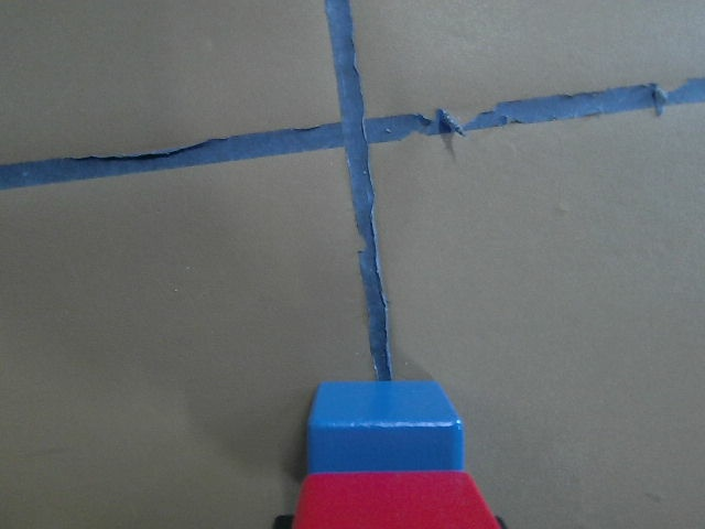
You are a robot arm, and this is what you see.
Distance between the spot at pixel (53, 479) and the blue block at pixel (381, 424) please
In m, please. Leave out the unit.
Answer:
0.147
what is distance of the blue block at pixel (381, 424) to the camera
In m, please. Leave out the unit.
Answer:
0.161
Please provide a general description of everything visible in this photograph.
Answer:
The photograph shows a plain brownish surface marked with two crossing strips of worn, torn blue tape. At the bottom of the frame, a glossy red object with a flat top partly covers the view of a blue block behind it.
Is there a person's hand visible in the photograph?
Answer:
No, there is not.
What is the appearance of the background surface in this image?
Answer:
It is a plain, matte surface of a brownish-grey colour.
